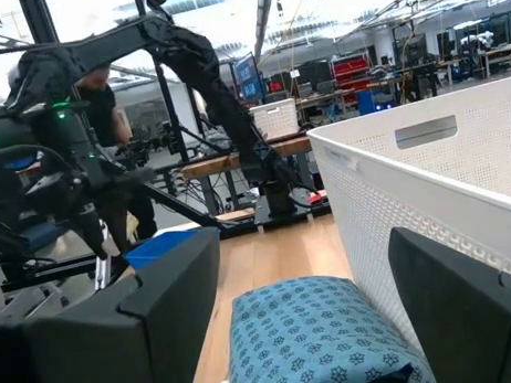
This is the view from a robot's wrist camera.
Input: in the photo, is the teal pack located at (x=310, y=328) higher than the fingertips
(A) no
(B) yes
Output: (A) no
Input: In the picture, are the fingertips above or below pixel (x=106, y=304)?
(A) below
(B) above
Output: (B) above
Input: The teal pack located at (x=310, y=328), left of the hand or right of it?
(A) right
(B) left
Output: (A) right
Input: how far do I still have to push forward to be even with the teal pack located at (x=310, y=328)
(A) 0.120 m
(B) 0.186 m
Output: (A) 0.120 m
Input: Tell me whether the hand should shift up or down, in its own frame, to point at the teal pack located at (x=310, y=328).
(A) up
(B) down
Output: (B) down
